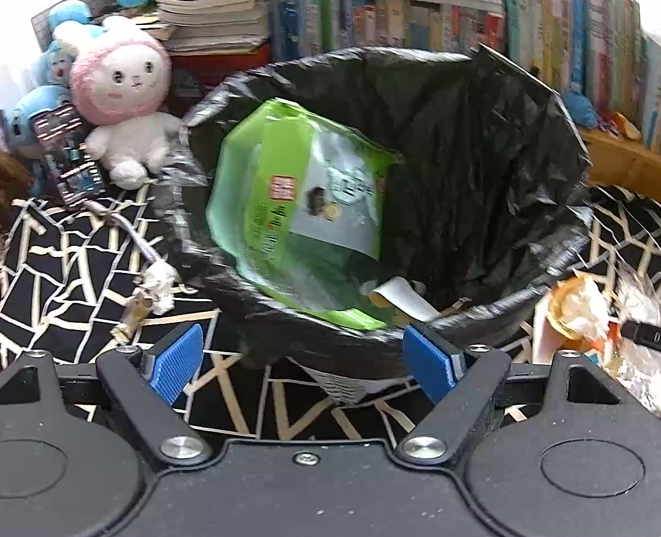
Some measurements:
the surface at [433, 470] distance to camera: 5.8cm.
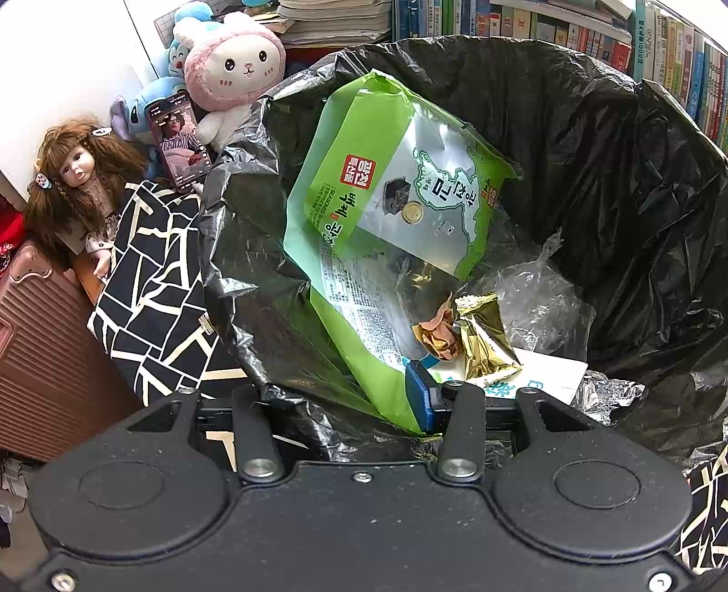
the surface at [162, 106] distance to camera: 41.5cm.
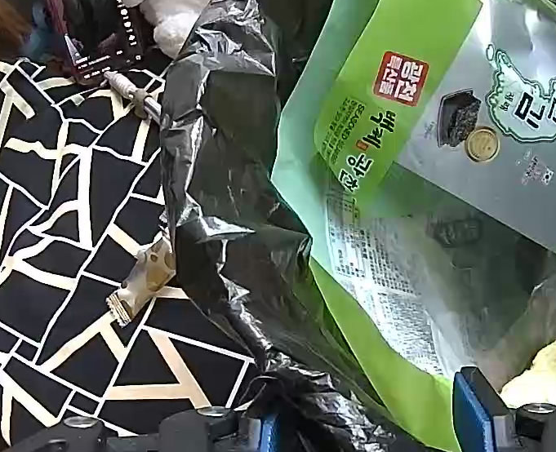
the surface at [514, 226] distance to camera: 24.0cm.
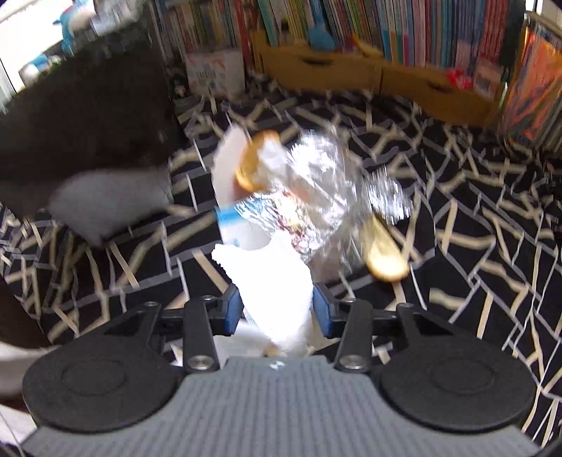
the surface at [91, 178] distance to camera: 20.3cm.
